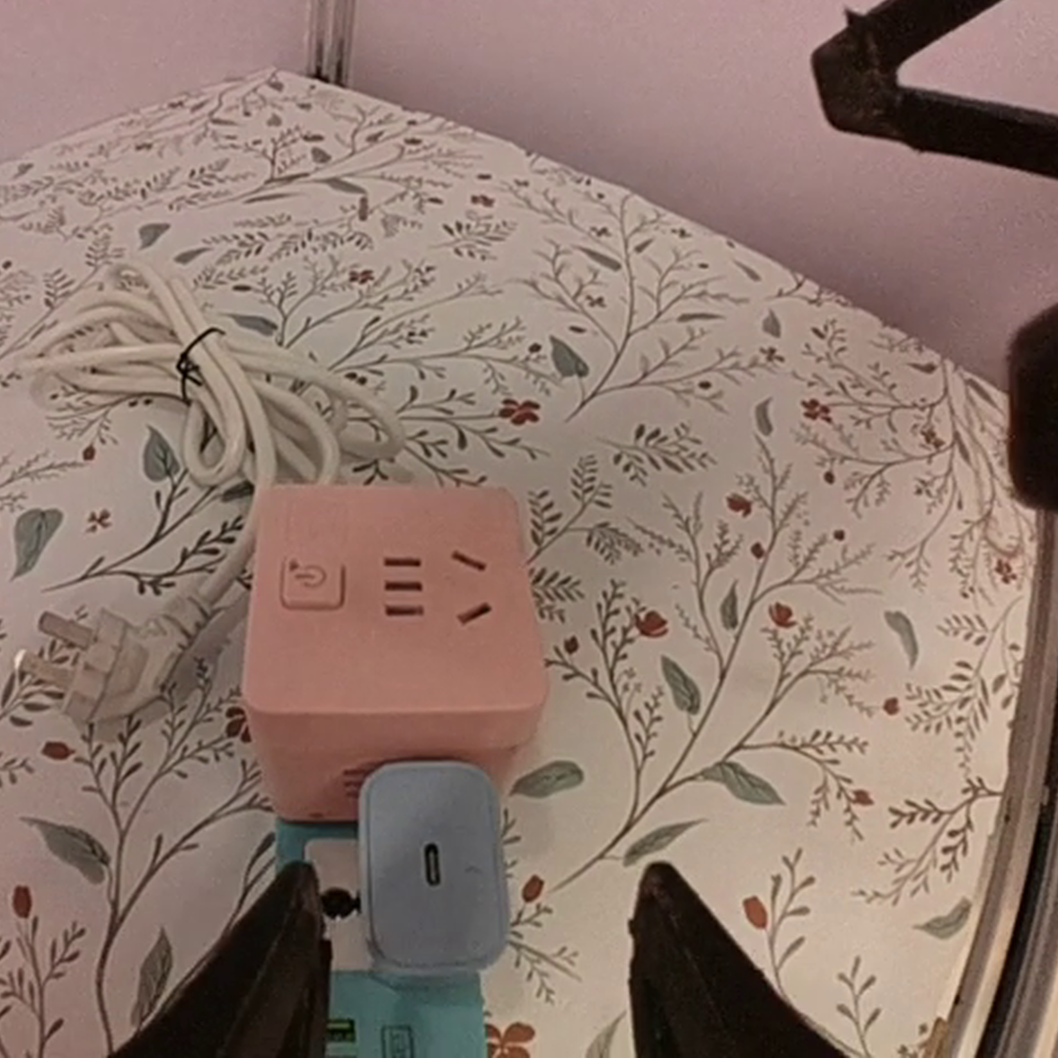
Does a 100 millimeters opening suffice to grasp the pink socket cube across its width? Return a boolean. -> True
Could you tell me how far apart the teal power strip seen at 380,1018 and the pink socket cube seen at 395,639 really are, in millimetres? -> ~91 millimeters.
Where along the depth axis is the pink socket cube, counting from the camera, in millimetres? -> ~149 millimeters.
